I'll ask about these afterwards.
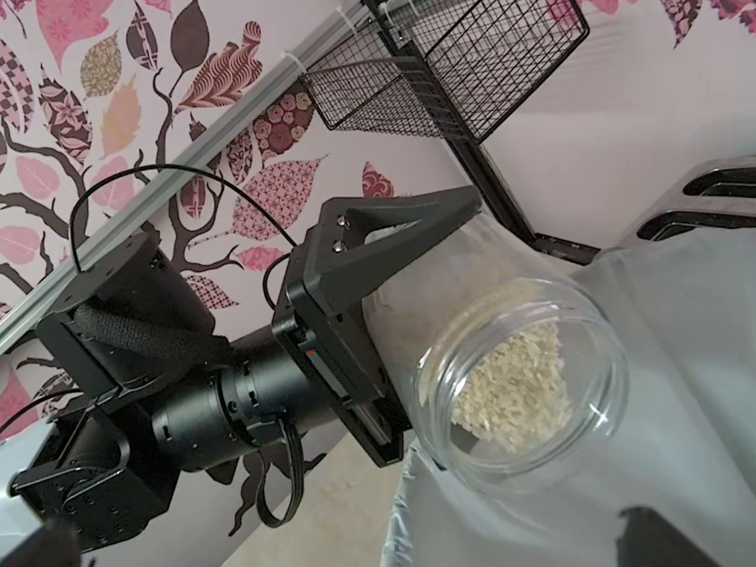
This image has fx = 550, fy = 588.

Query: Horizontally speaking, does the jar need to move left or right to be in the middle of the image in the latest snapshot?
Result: Left.
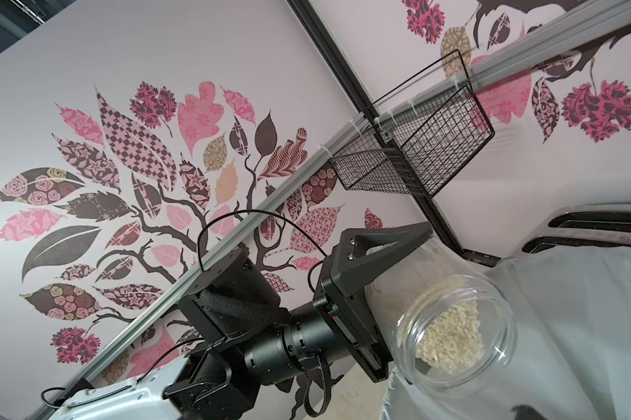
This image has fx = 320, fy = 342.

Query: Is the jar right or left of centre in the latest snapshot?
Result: Right.
